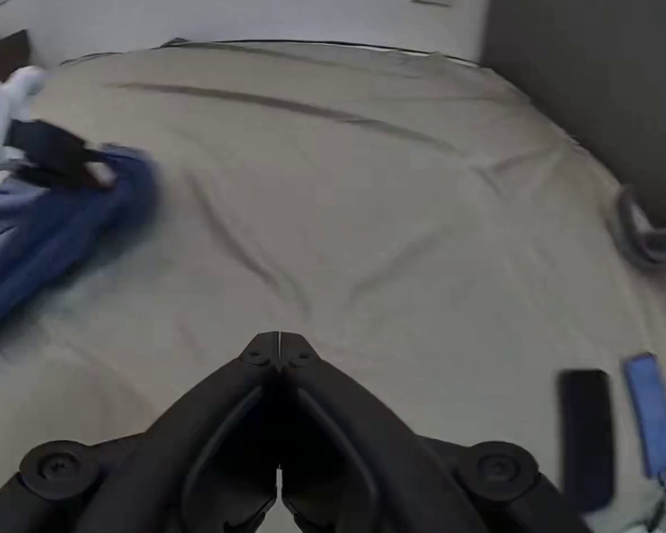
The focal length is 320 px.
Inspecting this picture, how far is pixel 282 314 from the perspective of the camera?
30.1 cm

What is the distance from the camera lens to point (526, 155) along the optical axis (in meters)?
0.56

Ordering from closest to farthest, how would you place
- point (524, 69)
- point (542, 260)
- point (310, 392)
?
point (310, 392), point (542, 260), point (524, 69)

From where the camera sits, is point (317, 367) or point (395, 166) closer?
point (317, 367)

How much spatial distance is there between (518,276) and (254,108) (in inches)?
22.04

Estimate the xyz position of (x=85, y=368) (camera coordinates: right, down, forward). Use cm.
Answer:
(-21.4, 10.4, 22.2)

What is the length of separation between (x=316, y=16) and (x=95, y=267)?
1.24 m

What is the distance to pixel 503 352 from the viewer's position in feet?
0.98

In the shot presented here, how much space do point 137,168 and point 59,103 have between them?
0.76m

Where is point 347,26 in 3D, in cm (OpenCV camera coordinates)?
(9.4, -95.0, 103.8)

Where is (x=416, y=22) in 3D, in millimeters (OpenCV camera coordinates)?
(389, -958, 1022)

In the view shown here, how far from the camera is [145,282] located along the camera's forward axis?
29.8 centimetres

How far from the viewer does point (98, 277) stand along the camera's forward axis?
289 millimetres

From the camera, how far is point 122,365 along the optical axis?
0.783ft

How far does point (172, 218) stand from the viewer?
14.33 inches

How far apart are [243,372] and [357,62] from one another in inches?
40.44

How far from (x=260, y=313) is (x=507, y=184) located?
44.7 cm

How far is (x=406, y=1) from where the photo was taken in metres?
0.95

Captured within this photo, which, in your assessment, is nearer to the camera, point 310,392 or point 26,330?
point 310,392

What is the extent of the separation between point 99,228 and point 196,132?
309mm

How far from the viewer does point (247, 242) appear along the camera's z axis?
0.35 metres

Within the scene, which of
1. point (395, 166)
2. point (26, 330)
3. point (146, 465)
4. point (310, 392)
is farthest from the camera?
point (395, 166)
